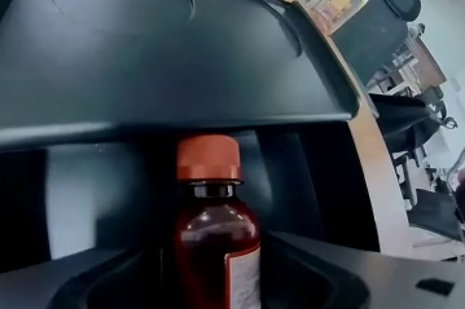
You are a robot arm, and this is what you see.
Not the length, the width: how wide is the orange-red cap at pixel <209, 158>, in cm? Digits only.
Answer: 1.9
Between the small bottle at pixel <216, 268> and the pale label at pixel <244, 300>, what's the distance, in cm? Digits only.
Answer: 2.1
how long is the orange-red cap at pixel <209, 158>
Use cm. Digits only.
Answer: 2.7
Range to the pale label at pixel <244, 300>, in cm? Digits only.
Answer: 6.6
